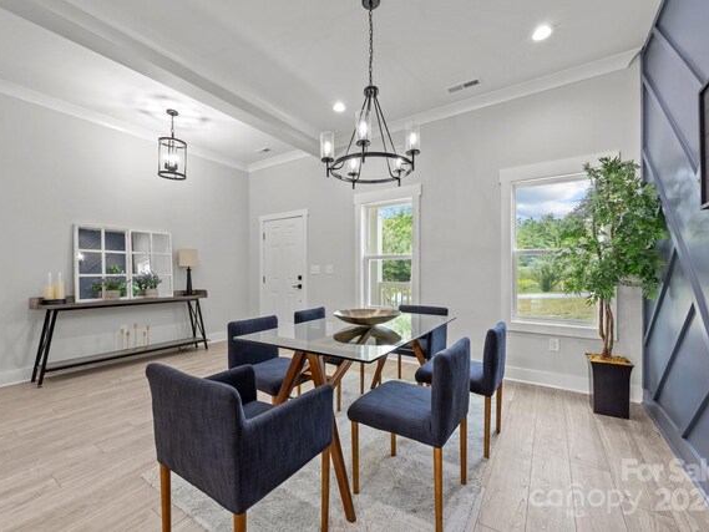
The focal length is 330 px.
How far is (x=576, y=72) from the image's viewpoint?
3.12 metres

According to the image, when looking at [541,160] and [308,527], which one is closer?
[308,527]

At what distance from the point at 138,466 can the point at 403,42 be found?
141 inches

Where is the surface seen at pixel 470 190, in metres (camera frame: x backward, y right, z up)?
(-3.69, 1.28, 0.84)

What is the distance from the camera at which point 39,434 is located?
239cm

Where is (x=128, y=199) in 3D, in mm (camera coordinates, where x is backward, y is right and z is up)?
(-4357, -2979, 869)

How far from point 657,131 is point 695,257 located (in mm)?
1170

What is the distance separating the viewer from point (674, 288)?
230cm

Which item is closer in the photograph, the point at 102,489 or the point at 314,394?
the point at 314,394

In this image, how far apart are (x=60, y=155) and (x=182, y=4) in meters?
2.63

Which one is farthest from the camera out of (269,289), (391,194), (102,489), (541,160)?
(269,289)

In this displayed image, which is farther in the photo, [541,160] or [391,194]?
[391,194]

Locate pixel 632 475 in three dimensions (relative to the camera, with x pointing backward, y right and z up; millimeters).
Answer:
(-1907, 1579, -1192)

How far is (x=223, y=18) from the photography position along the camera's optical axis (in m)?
2.46

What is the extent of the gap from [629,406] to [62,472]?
3986 millimetres

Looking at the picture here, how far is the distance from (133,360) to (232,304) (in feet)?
5.61

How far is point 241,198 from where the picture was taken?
5828 millimetres

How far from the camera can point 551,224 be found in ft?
10.9

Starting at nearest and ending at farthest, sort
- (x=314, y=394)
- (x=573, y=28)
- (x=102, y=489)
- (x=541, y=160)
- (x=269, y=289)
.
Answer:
(x=314, y=394) → (x=102, y=489) → (x=573, y=28) → (x=541, y=160) → (x=269, y=289)

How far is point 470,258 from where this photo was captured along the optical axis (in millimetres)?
3697

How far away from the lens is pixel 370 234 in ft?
15.0

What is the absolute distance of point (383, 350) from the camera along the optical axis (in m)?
1.66

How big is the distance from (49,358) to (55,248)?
4.04 ft
